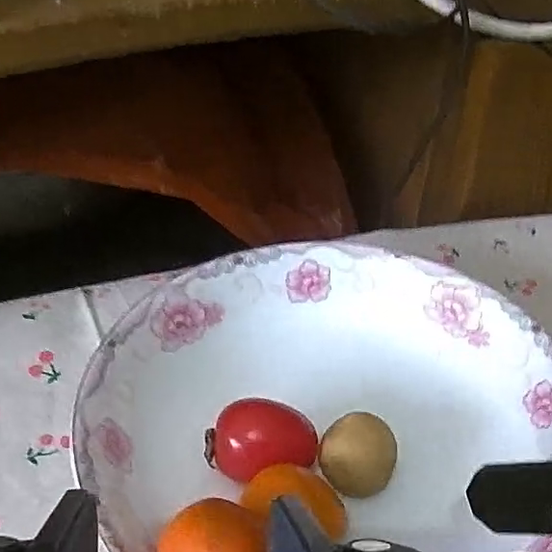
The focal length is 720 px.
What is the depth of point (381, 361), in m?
0.281
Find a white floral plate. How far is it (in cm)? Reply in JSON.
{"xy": [318, 328], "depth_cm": 29.1}
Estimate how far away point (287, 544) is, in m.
0.126
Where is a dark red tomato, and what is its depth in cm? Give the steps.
Position in the image: (253, 436)
Endpoints: (206, 450), (311, 424)
Size in the image = √((311 − 206)² + (450 − 424)²) = 108 px
Physical size ≈ 3.6 cm
Depth = focal length × physical size / size in the image = 720 × 3.6 / 108 = 24.0 cm
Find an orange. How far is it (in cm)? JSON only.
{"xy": [211, 549], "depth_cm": 18.1}
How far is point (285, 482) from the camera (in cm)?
21.1
